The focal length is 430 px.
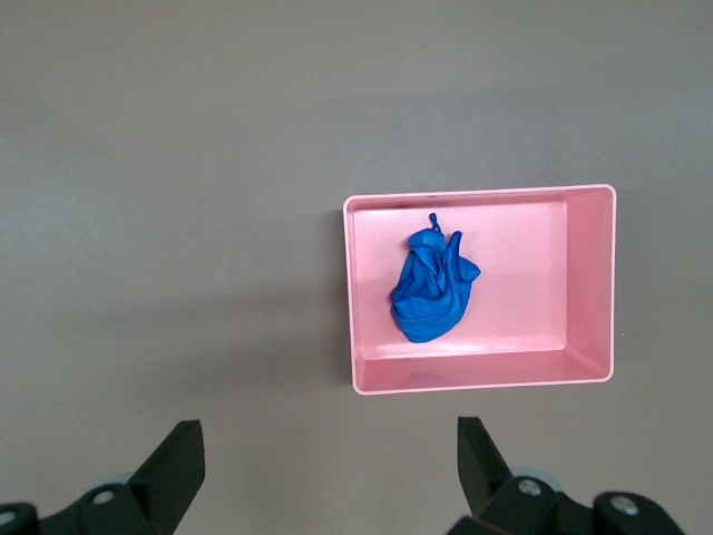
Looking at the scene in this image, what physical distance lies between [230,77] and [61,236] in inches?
12.70

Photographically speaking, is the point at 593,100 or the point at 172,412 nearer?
the point at 593,100

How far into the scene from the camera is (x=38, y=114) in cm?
57.7

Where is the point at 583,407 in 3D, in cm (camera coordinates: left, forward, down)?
(-32.9, 62.9, 20.3)

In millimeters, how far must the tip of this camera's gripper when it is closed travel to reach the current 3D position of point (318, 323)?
452

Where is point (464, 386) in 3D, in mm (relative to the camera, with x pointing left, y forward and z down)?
(-132, 543, 148)

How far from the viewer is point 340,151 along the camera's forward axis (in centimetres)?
58.4

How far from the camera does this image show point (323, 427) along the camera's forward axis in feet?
2.073

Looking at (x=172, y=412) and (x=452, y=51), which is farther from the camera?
(x=172, y=412)

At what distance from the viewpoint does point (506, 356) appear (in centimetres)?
61.4

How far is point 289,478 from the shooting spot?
2.105 feet

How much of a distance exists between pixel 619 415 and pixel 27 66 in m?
0.961

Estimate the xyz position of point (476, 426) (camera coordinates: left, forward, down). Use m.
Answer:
(-0.038, 0.140, 0.051)

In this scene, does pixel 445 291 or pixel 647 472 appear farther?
pixel 647 472

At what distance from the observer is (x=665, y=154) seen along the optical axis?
0.585m

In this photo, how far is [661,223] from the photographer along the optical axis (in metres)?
0.597

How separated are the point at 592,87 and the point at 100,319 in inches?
29.63

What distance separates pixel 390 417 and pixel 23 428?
0.541 metres

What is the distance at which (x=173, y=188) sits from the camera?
589 mm

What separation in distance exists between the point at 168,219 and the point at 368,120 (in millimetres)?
305

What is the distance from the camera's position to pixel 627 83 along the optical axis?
57.4 centimetres

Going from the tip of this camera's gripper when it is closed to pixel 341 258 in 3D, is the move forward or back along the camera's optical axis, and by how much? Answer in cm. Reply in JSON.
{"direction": "forward", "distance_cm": 43.8}

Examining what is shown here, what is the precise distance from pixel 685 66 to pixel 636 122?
93 mm

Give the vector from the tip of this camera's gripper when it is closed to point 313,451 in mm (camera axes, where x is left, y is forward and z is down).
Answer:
(57, 473, 211)

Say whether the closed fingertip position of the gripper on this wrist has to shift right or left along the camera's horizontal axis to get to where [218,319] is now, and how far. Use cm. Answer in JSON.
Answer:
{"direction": "left", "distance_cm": 18.8}
